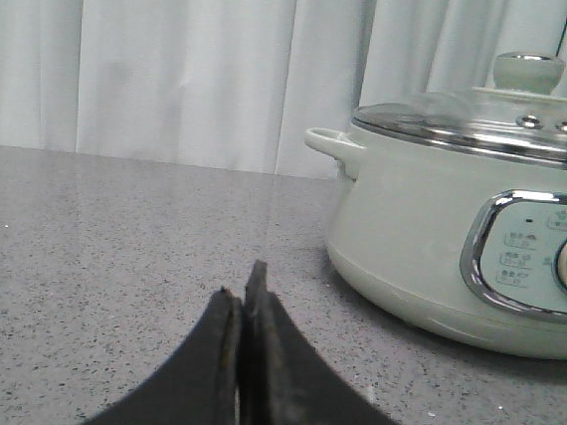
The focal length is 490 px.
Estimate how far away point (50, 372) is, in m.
0.26
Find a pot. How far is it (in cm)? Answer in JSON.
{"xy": [448, 227], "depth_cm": 29.7}
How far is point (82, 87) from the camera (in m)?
0.73
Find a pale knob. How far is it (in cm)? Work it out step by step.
Location: (527, 71)
Edge pixels: (525, 92), (530, 53)
Size in pixels = √((530 - 525)² + (92 - 53)²) = 39 px
True size ≈ 2.7 cm
Distance from the camera = focal length × true size / size in pixels = 490 × 2.7 / 39 = 33.9 cm
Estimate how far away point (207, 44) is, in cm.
72.7
